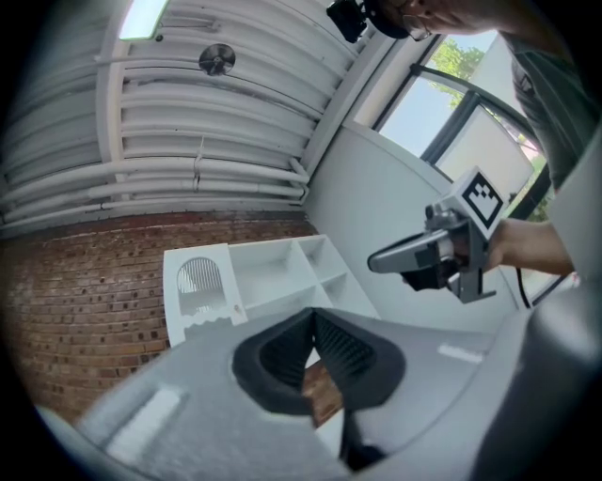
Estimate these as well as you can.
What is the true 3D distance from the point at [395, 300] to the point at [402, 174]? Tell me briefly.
Around 0.960 m, point to point.
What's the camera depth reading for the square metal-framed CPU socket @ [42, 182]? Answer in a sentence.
The camera can't see the square metal-framed CPU socket from here.
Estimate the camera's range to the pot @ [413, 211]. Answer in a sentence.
I don't see the pot anywhere in the frame.
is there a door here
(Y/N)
Y
